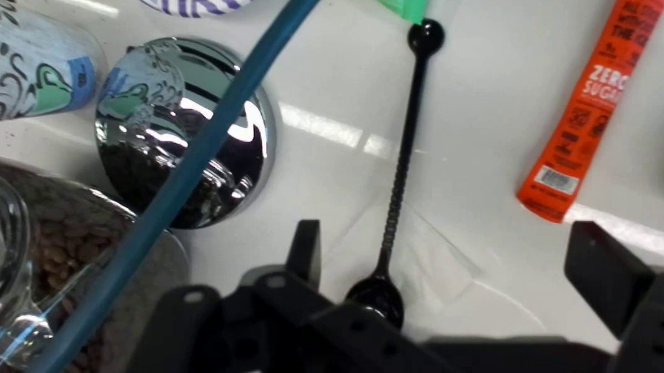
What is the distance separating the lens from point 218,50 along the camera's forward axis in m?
0.298

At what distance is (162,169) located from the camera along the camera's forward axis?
0.305m

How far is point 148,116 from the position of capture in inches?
12.05

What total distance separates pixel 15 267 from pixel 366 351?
0.658 feet

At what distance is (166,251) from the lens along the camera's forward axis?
299 mm

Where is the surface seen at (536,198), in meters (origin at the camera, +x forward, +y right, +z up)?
(0.261, 0.119, -0.007)

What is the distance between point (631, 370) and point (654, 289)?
46 millimetres

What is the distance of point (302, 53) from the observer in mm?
294

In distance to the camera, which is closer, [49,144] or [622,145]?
[622,145]

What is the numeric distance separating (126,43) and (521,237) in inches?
11.52

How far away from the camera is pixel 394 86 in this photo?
0.281 m

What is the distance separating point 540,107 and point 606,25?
0.052 metres

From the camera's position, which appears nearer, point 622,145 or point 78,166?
point 622,145

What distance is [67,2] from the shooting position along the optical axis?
0.333 metres

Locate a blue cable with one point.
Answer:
[202,141]

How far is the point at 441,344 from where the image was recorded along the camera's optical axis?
95 mm

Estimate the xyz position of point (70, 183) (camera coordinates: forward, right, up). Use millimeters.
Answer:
(278, -153, 2)

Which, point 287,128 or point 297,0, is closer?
point 297,0
